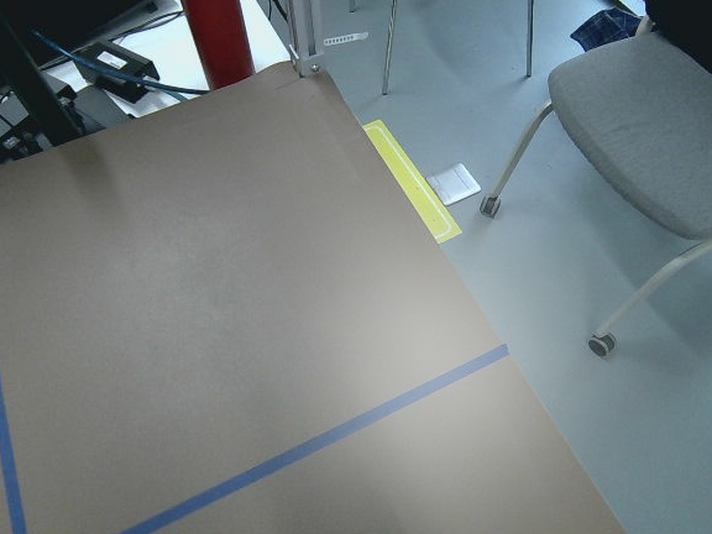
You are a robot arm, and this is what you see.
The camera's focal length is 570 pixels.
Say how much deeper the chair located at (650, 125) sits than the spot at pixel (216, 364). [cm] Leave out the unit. 63.4
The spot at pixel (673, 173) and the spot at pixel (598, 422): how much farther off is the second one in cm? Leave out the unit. 20.3
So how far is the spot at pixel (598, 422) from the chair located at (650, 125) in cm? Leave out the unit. 63.9
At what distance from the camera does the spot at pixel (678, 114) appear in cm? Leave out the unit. 113.3
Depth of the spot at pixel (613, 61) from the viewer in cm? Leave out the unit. 120.7
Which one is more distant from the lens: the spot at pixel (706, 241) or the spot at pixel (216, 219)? spot at pixel (706, 241)
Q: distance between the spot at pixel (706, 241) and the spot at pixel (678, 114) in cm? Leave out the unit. 26.9
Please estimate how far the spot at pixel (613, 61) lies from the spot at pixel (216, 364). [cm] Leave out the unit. 110.9
